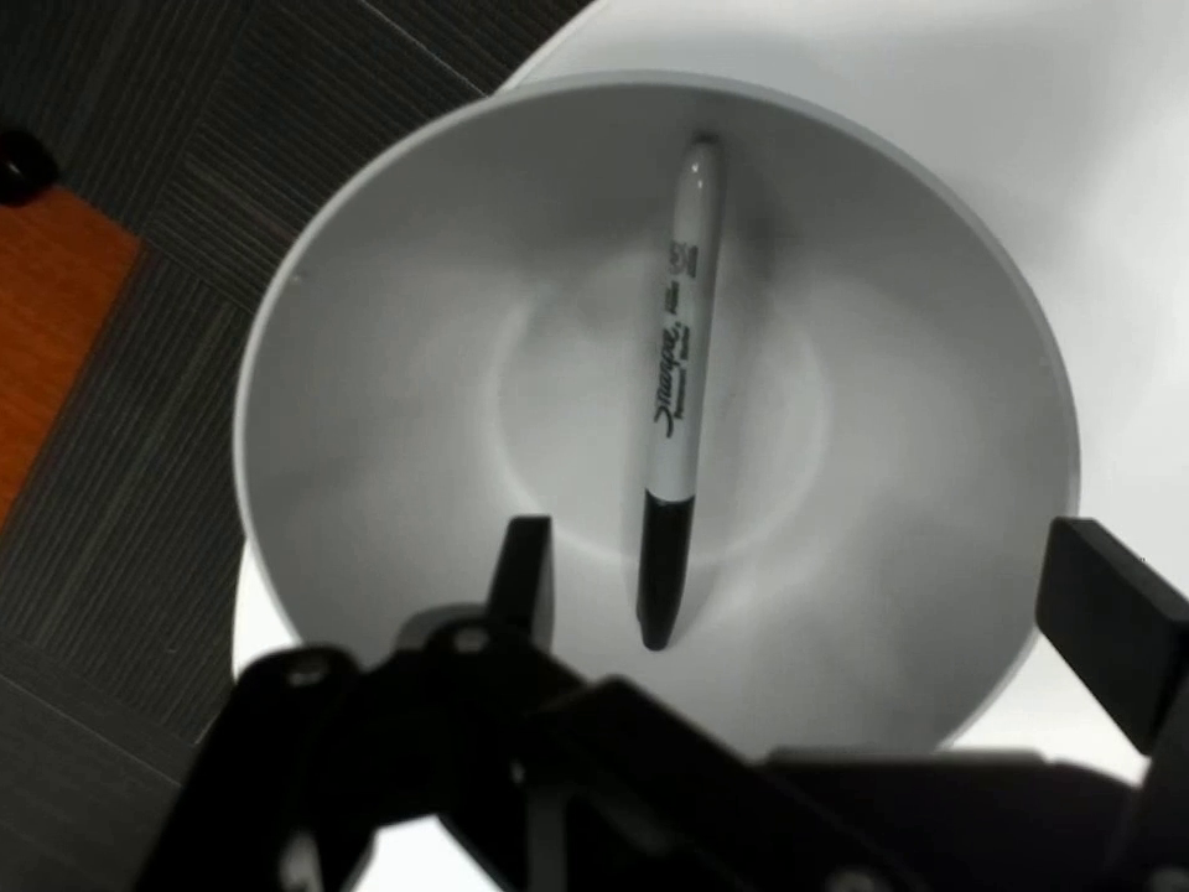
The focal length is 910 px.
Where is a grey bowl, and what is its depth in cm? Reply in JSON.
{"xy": [448, 367], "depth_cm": 23.2}
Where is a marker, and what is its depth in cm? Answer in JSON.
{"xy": [696, 218], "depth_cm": 19.8}
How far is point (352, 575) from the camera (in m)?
0.218
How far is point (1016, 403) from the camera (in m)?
0.183
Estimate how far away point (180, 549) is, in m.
1.164
